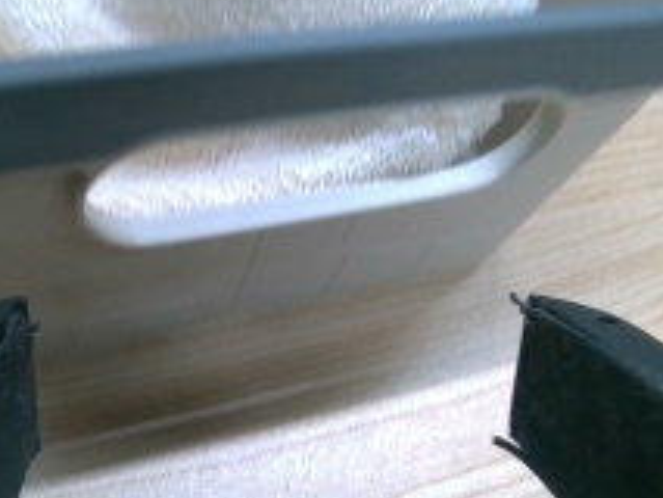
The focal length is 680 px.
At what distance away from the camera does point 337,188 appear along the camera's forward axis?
0.427 ft

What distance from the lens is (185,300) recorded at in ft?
0.470

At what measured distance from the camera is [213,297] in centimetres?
14.6

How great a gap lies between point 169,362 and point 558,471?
0.296 feet

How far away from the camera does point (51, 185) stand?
92mm

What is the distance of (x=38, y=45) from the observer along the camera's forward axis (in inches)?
5.15

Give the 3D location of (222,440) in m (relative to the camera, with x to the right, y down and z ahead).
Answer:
(-0.024, 0.043, 0.147)

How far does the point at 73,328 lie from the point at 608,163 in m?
0.183

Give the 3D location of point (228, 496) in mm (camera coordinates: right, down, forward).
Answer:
(-22, 53, 141)

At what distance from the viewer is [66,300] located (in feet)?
0.412

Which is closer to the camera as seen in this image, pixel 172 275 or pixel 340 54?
pixel 340 54

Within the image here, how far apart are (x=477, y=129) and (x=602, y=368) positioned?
2.51 inches

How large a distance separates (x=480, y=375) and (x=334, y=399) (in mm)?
40

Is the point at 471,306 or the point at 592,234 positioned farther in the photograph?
the point at 592,234

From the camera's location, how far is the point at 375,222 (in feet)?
0.459

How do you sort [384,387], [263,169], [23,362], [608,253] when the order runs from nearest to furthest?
[23,362]
[263,169]
[384,387]
[608,253]

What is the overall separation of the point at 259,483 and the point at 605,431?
80 millimetres

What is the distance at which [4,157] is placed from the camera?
0.082 metres

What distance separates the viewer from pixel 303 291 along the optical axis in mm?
163

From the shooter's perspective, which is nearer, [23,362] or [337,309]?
[23,362]

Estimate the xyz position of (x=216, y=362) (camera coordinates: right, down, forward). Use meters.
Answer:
(-0.028, 0.027, 0.158)

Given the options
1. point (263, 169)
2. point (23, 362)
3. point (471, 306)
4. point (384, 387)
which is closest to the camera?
point (23, 362)

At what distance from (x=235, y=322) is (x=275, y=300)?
12 mm
